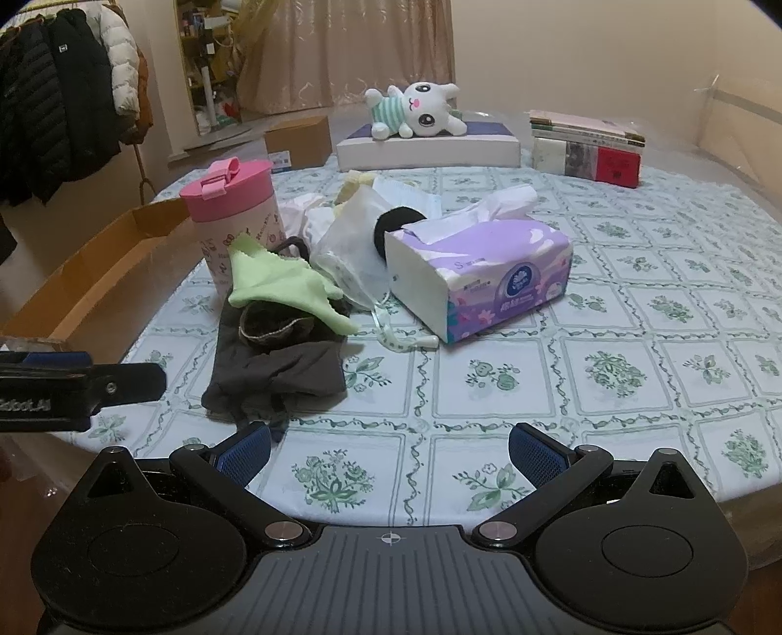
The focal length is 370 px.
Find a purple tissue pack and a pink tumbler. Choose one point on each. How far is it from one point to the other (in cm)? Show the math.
Purple tissue pack: at (487, 274), depth ≈ 25.3 cm
Pink tumbler: at (232, 201), depth ≈ 27.2 cm
Offset in the image plane ≈ 21.3 cm
Depth offset = 27.2 - 25.3 = 1.9 cm
Straight-line distance = √(offset in the image plane² + depth offset²) = √(21.3² + 1.9²) = 21.4 cm
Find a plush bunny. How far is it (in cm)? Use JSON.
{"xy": [419, 111], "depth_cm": 59.4}
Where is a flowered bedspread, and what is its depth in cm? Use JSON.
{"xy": [661, 347], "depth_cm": 25.2}
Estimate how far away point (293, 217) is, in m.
0.369
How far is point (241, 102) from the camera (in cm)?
195.1
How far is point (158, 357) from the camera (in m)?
0.306
